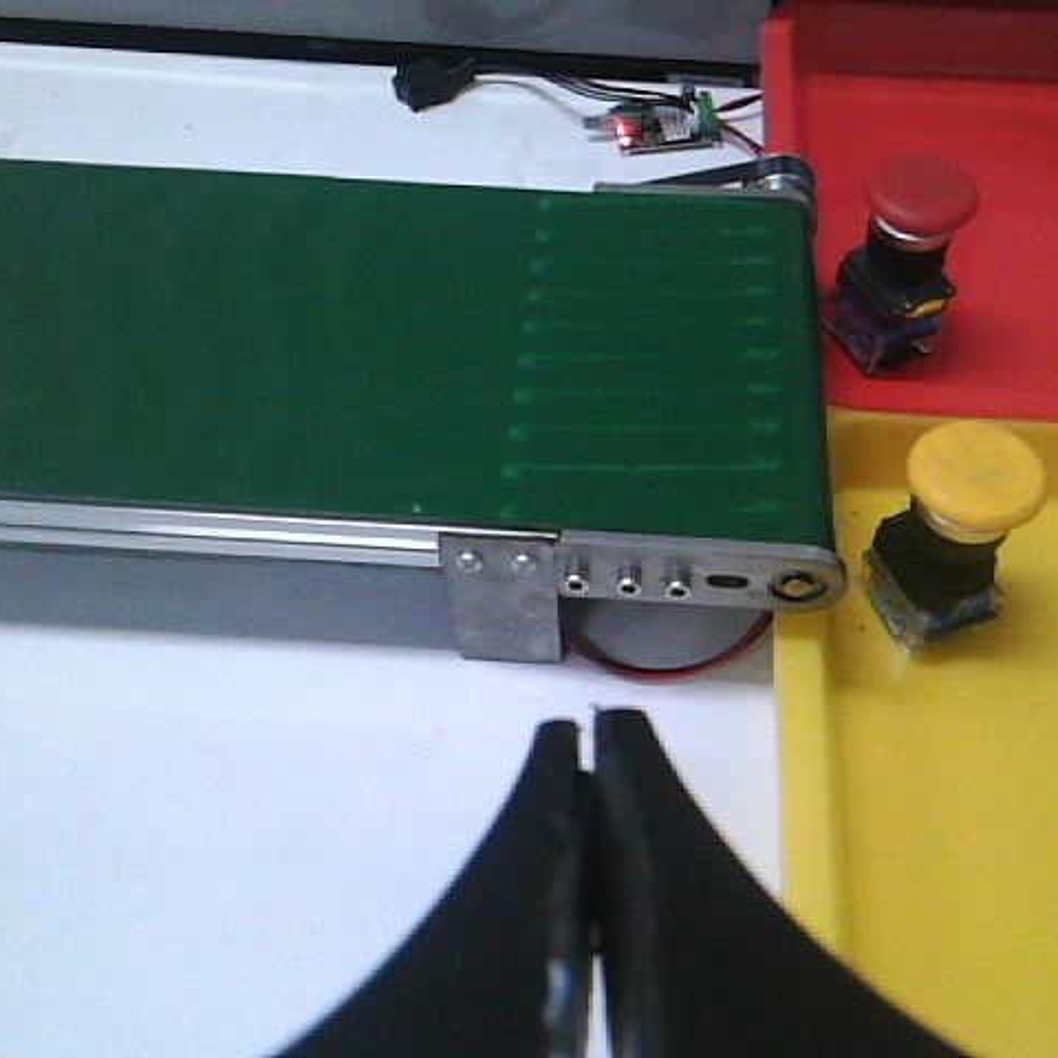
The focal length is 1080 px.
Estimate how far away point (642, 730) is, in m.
0.112
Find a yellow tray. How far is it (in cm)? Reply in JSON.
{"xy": [1041, 805], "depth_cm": 32.6}
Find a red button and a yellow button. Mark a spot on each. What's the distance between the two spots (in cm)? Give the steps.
Red button: pixel (920, 192), depth ≈ 37.3 cm
Yellow button: pixel (977, 479), depth ≈ 30.3 cm
Offset across the image ≈ 10.0 cm
Depth offset = 37.3 - 30.3 = 7.0 cm
Straight-line distance = sqrt(offset across the image^2 + depth offset^2) = sqrt(10.0^2 + 7.0^2) = 12.2 cm
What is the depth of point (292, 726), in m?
0.344
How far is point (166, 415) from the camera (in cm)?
32.5
